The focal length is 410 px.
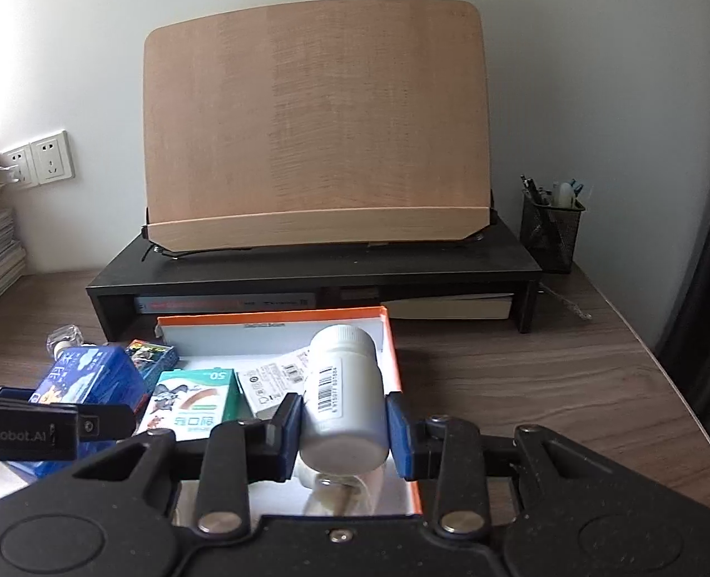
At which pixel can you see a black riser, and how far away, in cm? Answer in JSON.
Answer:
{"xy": [317, 274], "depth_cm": 39.6}

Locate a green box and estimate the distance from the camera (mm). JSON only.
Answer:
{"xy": [193, 403], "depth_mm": 303}

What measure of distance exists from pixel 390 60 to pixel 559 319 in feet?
1.12

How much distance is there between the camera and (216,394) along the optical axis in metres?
0.31

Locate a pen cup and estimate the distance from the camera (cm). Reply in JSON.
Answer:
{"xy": [550, 225], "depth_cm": 50.4}

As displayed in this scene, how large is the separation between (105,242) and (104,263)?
0.133 feet

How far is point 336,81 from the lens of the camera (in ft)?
1.31

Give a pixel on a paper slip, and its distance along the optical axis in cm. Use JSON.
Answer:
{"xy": [272, 379], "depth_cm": 33.3}

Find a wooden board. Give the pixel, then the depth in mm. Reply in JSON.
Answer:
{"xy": [317, 125], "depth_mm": 413}

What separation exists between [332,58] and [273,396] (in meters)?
0.34

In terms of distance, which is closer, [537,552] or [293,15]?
[537,552]

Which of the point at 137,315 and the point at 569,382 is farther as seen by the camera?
the point at 137,315

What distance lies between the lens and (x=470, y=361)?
1.271 ft

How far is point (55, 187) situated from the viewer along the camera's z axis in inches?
21.90

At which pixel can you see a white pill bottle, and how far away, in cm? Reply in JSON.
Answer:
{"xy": [344, 397], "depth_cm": 12.3}

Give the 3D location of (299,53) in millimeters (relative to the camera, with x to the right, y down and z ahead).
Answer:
(-57, -253, 392)

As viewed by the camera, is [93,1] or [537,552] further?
[93,1]

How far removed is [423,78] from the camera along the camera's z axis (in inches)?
15.61

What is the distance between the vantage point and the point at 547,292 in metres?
0.49

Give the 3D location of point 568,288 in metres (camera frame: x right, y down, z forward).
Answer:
(0.280, -0.001, 0.493)

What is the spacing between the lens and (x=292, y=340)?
39.7 centimetres

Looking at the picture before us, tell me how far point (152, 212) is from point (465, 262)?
35.3 cm

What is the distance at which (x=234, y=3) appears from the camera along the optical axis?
44.2 centimetres
